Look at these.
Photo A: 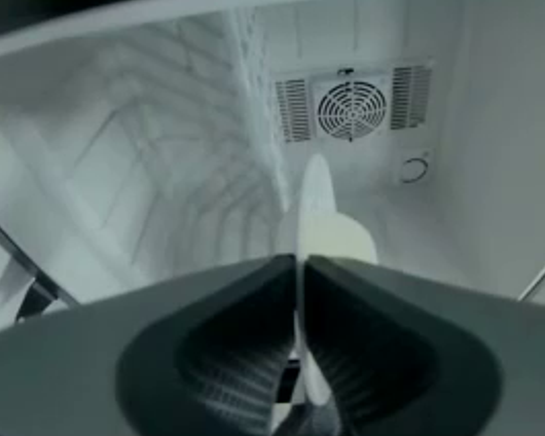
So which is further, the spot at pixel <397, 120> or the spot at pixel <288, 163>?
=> Between the spot at pixel <397, 120> and the spot at pixel <288, 163>, the one lying at greater depth is the spot at pixel <288, 163>.
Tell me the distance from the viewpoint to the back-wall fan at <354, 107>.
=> The back-wall fan at <354, 107> lies at roughly 32.2 centimeters from the camera.
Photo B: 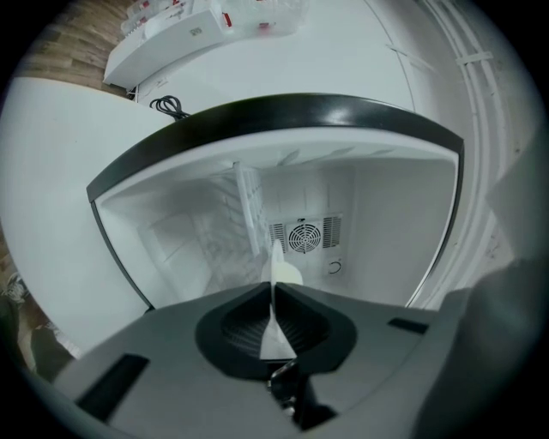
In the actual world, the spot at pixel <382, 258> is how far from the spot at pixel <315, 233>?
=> As the crow flies, the spot at pixel <382, 258> to the spot at pixel <315, 233> is 15.6 centimeters.
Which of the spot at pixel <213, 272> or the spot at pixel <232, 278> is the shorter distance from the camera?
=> Depth-wise, of the spot at pixel <213, 272> and the spot at pixel <232, 278>, the nearer is the spot at pixel <213, 272>.
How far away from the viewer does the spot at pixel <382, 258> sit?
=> The z-distance from the camera to the spot at pixel <382, 258> is 20.4 centimeters.
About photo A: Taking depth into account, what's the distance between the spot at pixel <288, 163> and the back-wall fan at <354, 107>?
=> The Euclidean distance from the spot at pixel <288, 163> to the back-wall fan at <354, 107> measures 12.0 centimeters.
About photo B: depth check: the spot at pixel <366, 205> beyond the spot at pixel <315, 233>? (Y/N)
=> N
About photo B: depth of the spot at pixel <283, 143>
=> The spot at pixel <283, 143> has a depth from the camera of 6.4 centimeters.
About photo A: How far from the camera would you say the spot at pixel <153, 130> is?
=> Looking through the camera, the spot at pixel <153, 130> is about 35.2 centimeters away.
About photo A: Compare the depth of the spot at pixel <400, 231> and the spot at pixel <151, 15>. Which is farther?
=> Of the spot at pixel <400, 231> and the spot at pixel <151, 15>, the one farther from the camera is the spot at pixel <400, 231>.
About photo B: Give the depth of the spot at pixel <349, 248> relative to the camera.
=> The camera is separated from the spot at pixel <349, 248> by 32.4 centimeters.
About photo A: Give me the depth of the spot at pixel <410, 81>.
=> The distance between the lens and the spot at pixel <410, 81> is 30.2 centimeters.
